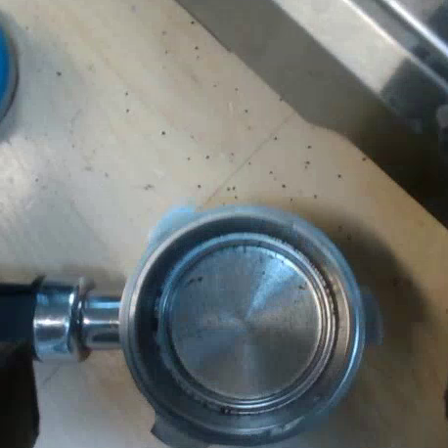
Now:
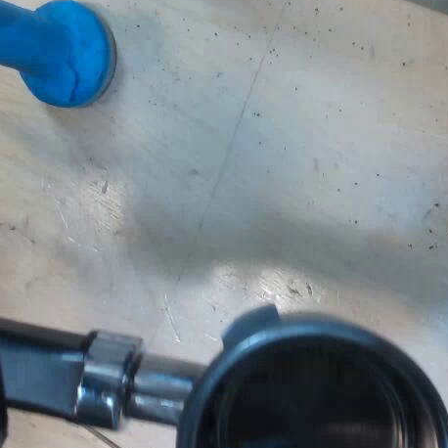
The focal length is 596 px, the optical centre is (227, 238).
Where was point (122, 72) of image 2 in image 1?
[13, 125]
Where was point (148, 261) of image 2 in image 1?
out of view
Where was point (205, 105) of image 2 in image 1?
[115, 218]
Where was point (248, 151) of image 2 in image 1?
hidden
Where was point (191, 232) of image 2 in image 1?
hidden
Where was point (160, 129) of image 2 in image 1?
[39, 224]
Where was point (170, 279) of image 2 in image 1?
out of view
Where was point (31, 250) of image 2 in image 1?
out of view
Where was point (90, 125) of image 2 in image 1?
out of view
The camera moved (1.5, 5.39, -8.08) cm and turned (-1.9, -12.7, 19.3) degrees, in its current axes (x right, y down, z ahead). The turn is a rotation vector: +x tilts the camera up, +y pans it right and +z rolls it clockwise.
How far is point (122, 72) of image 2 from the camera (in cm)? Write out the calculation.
In image 1: (13, 125)
Lens distortion: small
Without the rotation = (13, 125) rotated by (1.9, 12.7, -19.3) degrees = (124, 164)
Disparity in y = 164 - 72 = 92 px
Pixels from centre = 164 - 238 = -74 px
Depth = (focal length × move down - pixels from centre × move ahead) / disparity = (596 × 5.39 - (-74) × (-8.08)) / 92 = (3212.44 - 597.92) / 92 = 2614.52 / 92 = 28.4 cm
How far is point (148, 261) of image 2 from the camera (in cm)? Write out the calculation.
In image 1: out of view, so can't triangulate
Estimated depth ≈ 29.2 cm
